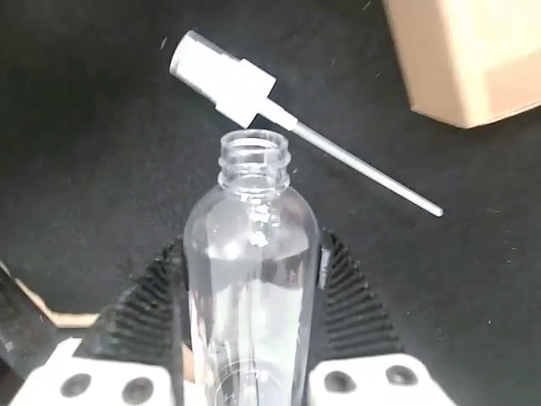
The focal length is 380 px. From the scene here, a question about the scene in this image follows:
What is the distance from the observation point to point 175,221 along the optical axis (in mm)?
196

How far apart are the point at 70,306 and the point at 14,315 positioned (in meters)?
0.031

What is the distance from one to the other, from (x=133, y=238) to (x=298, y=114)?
0.105m

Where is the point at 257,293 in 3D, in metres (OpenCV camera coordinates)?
(-0.003, 0.029, 0.118)

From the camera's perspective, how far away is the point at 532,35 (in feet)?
0.562

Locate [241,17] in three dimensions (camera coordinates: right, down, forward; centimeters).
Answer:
(-1.0, -7.7, 16.5)

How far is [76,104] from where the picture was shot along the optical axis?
0.574 feet

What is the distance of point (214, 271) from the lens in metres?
0.115

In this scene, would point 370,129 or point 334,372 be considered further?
point 370,129

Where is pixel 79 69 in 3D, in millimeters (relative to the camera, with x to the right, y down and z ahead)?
(-82, -57, 170)

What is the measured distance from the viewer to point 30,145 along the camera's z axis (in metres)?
0.181

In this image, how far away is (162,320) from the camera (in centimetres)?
9.5

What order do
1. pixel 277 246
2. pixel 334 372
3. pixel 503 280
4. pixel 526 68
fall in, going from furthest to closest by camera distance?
pixel 503 280 → pixel 526 68 → pixel 277 246 → pixel 334 372

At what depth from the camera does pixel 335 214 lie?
19.7cm

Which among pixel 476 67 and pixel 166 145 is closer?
pixel 476 67

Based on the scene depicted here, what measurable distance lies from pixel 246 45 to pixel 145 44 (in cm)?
4.4

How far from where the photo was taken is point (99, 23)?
6.45 inches

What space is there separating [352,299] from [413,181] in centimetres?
11.2

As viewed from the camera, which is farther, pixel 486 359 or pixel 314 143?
pixel 486 359

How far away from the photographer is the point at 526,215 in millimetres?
198

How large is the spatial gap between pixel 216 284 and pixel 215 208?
0.91 inches

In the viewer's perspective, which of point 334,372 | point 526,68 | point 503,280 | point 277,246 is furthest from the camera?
point 503,280

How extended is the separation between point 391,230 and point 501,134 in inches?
2.69
